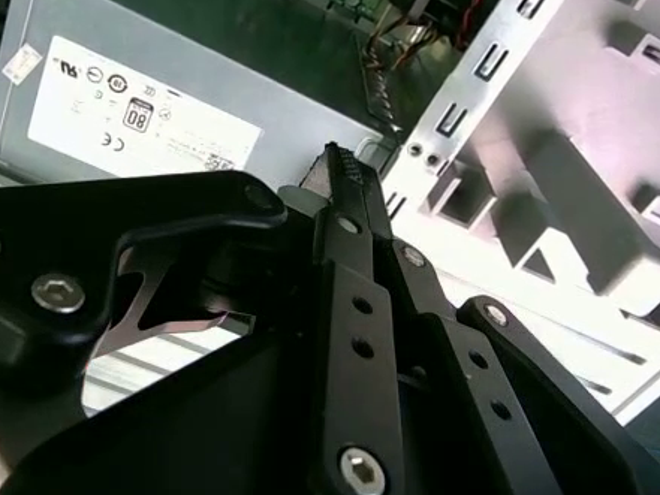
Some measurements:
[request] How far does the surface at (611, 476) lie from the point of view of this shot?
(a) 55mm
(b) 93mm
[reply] b
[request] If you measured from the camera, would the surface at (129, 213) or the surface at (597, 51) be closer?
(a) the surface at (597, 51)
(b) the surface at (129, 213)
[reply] b
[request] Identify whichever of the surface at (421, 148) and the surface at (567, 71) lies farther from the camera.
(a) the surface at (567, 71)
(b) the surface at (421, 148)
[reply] a
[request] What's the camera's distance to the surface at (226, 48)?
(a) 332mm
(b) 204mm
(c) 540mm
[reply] b
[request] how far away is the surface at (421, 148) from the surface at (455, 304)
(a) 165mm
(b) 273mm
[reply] b
